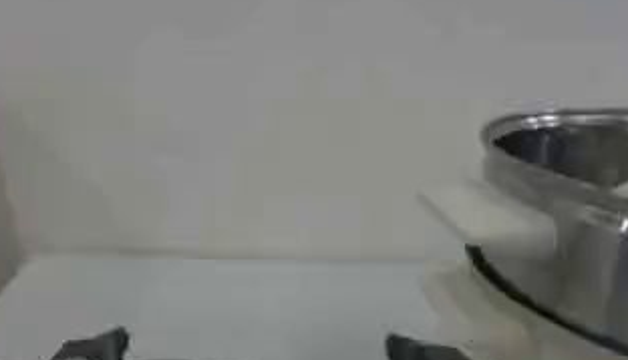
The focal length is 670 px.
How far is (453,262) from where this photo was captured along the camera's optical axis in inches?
30.52

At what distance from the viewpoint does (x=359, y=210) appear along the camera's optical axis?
758 mm

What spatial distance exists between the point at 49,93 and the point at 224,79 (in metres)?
0.196

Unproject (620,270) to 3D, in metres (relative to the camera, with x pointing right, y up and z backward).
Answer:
(0.139, -0.042, -0.324)

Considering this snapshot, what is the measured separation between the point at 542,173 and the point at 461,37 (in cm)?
39.7

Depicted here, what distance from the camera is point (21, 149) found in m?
0.721

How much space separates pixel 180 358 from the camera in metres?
0.550

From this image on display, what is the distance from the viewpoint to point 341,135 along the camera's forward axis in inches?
28.98

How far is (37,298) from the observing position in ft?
2.079

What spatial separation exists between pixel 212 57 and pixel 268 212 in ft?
0.603

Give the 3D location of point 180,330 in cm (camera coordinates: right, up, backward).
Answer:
(-12.3, -13.8, -59.5)

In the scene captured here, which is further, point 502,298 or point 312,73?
point 312,73

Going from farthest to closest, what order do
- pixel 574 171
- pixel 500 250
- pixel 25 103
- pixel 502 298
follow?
1. pixel 25 103
2. pixel 574 171
3. pixel 502 298
4. pixel 500 250

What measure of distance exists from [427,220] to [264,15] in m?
0.289

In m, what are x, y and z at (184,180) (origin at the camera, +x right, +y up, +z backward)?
(-0.148, 0.000, -0.740)

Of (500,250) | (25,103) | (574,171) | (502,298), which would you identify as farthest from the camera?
(25,103)

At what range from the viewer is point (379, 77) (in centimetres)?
72.2

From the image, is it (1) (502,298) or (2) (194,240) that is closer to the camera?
(1) (502,298)

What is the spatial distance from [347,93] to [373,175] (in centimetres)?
9.6

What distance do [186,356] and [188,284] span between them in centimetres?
14.1

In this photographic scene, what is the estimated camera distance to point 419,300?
2.252ft

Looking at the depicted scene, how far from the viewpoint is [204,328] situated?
1.978ft
